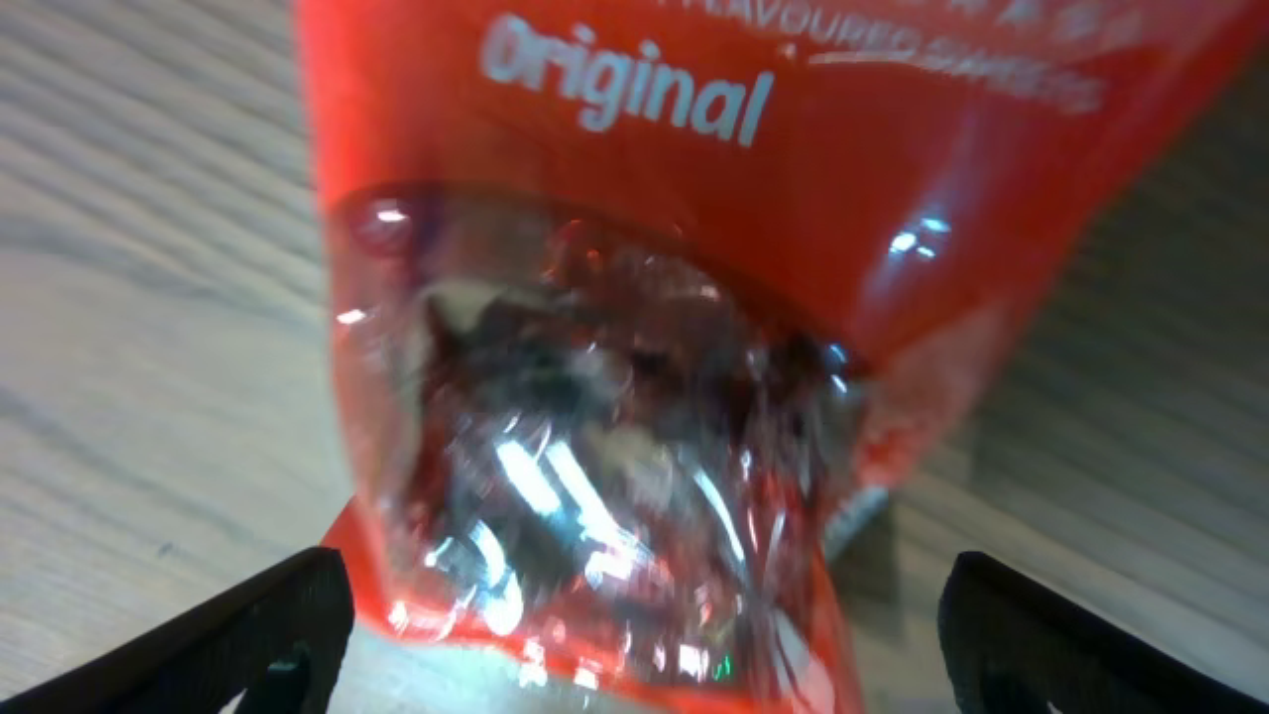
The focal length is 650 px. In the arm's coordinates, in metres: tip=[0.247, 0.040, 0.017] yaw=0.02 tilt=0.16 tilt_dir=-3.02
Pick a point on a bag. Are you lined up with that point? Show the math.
Bag: at (706, 215)
Where the gripper would land: (642, 537)
Error right in the picture: about 0.007 m
Error up in the picture: about 0.049 m
Picture right, in the arm's axes = (cos(yaw), sin(yaw)) = (cos(0.02), sin(0.02)) = (1.000, 0.020)
Picture up, in the arm's axes = (-sin(yaw), cos(yaw)) = (-0.020, 1.000)
Move = error right * picture right + error up * picture up = 0.007 * (1.000, 0.020) + 0.049 * (-0.020, 1.000) = (0.006, 0.049) m
Goal = tip + move = (0.247, 0.040) + (0.006, 0.049) = (0.253, 0.089) m
Distance to move = sqrt(0.006^2 + 0.049^2) = 0.049 m
Lined up (within 0.02 m)? 0.049 >= 0.02, so no
